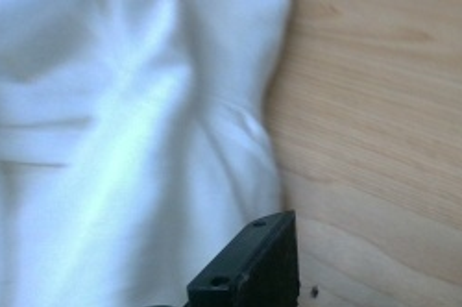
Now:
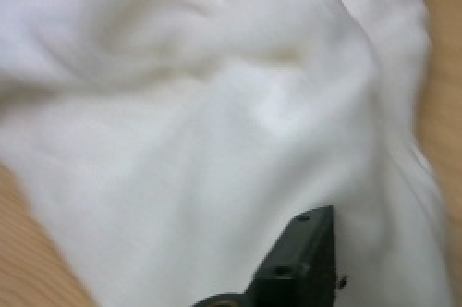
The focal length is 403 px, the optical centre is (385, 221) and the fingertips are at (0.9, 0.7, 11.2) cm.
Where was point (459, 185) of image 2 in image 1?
[318, 142]
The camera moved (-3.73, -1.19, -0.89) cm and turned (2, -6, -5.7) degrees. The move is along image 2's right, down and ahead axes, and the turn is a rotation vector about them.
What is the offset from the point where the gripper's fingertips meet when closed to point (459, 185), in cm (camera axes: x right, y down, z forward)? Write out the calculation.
In image 1: (318, 142)
Lens distortion: small
Corrected for the turn = (318, 142) rotated by (-2, 6, 5.7) degrees = (368, 153)
Shift in x = 368 − 459 = -91 px
Pixels from centre = 368 − 385 = -17 px
Depth = (focal length × move right − pixels from centre × move ahead) / shift = (403 × (-3.73) − (-17) × (-0.89)) / (-91) = (-1503.19 − 15.13) / (-91) = -1518.32 / (-91) = 16.7 cm
Right of the camera = (x − centre x) × depth / focal length = (459 − 385) × 16.7 / 403 = 3.1 cm
Down from the camera = (y − centre y) × depth / focal length = (185 − 221) × 16.7 / 403 = -1.5 cm
Offset = (right, down, depth) − fingertips = (3.1, -1.5, 16.7) − (0.9, 0.7, 11.2) = (2.2, -2.2, 5.5) cm
Would closing now pinch that exact spot? no
